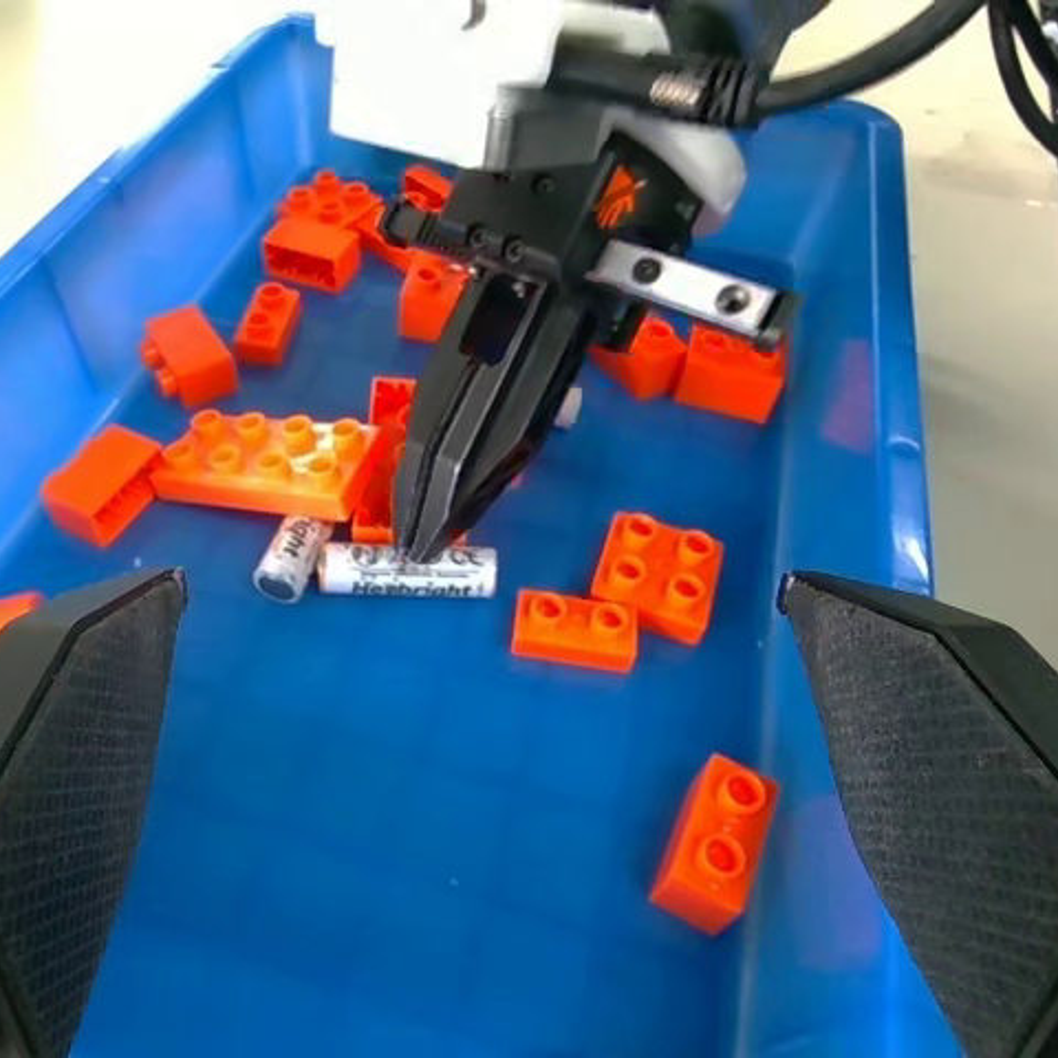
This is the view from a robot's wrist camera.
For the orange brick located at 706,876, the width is 0.7in.
